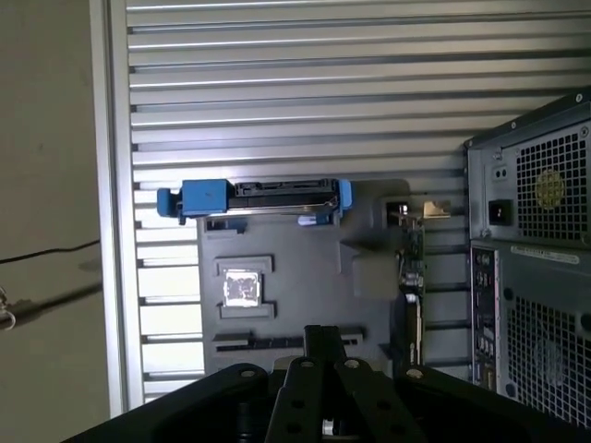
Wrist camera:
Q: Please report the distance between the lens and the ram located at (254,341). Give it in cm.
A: Depth: 36.3 cm.
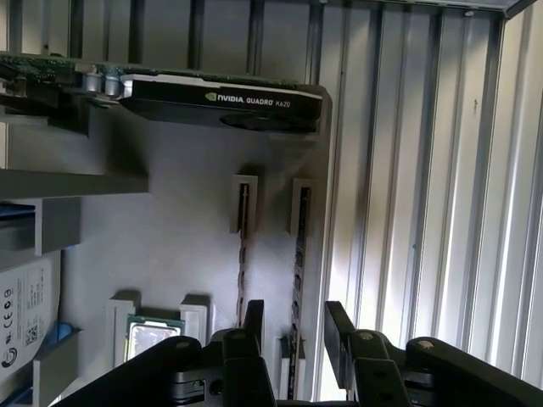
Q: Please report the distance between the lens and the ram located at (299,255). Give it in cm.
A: Depth: 22.1 cm.
